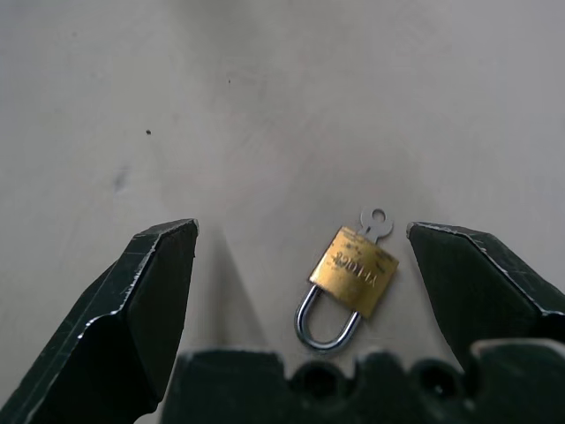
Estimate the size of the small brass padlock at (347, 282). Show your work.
Actual size ≈ 5.1 cm
Endpoints: (310, 346), (386, 217)
Apparent size = √((386 − 310)² + (346 − 217)²) = 150 px
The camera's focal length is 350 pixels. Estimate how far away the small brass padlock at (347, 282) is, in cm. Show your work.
Distance from the camera = focal length × actual size ÷ apparent size = 350 × 5.1 ÷ 150 = 11.9 cm
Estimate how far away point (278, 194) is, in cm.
12.6
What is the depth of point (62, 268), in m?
0.112
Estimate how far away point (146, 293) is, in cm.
6.5
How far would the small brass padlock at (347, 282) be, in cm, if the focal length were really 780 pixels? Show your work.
Distance from the camera = focal length × actual size ÷ apparent size = 780 × 5.1 ÷ 150 = 26.5 cm
